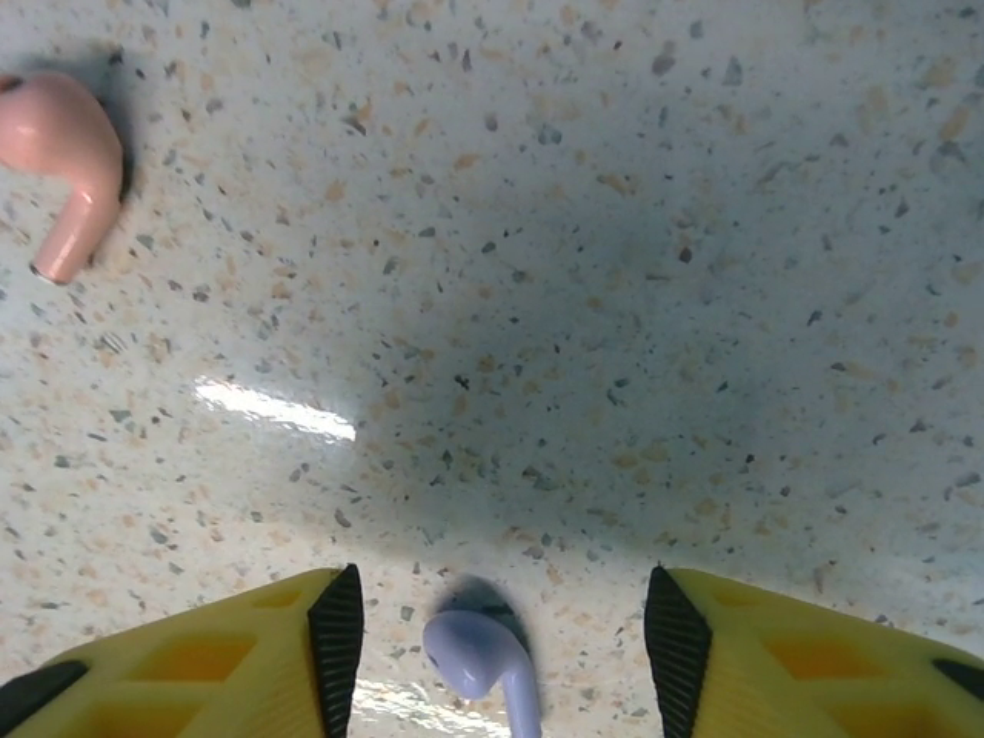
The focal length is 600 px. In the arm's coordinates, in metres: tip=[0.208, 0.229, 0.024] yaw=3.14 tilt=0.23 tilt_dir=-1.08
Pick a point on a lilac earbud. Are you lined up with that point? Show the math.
Lilac earbud: at (472, 649)
Going straight down, the gripper lands at: (512, 546)
Offset right in the picture ≈ -0.007 m
Offset up in the picture ≈ -0.017 m
Picture right, in the arm's axes = (cos(yaw), sin(yaw)) = (cos(3.14), sin(3.14)) = (-1.000, 0.002)
Picture up, in the arm's axes = (-sin(yaw), cos(yaw)) = (-0.002, -1.000)
Move = offset right * picture right + offset up * picture up = -0.007 * (-1.000, 0.002) + (-0.017) * (-0.002, -1.000) = (0.007, 0.017) m
Target = tip + move = (0.208, 0.229) + (0.007, 0.017) = (0.215, 0.246) m
Length of the move = sqrt(0.007^2 + 0.017^2) = 0.018 m
Lined up (within 0.02 m)? 0.018 < 0.02, so yes
